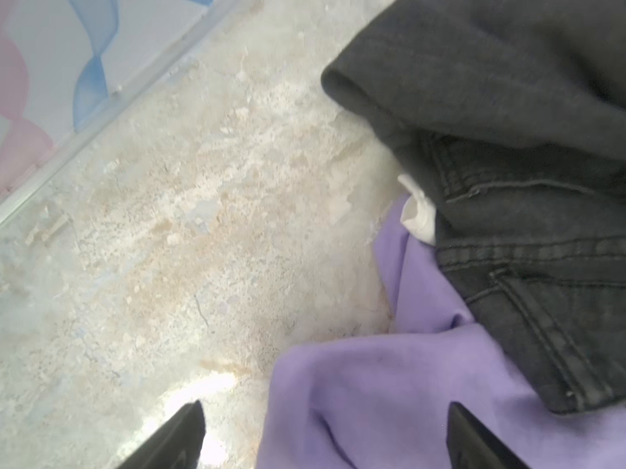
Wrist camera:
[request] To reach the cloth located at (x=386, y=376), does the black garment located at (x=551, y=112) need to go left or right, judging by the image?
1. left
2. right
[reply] 1
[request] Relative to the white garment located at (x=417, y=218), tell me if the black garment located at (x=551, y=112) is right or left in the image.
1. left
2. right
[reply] 2
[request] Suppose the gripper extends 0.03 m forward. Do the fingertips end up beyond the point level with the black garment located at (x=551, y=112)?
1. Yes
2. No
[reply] 2
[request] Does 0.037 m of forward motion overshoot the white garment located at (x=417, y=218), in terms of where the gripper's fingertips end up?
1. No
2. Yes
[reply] 1
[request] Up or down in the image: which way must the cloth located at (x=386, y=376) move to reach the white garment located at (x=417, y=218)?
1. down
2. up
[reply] 2
